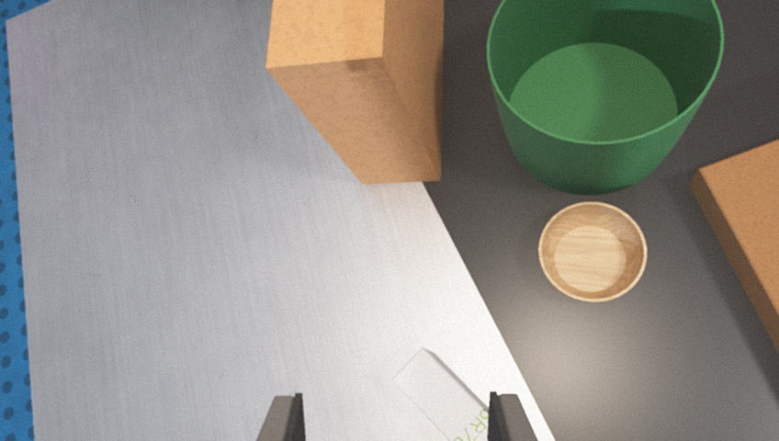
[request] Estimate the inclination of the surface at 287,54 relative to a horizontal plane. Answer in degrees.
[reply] 0°
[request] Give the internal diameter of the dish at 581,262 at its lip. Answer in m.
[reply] 0.05 m
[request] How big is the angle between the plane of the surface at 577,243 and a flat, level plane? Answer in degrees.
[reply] 0°
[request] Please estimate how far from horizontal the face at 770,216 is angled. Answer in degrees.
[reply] 0°
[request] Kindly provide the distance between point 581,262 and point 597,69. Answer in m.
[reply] 0.11 m
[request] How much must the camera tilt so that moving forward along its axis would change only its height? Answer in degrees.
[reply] 22°
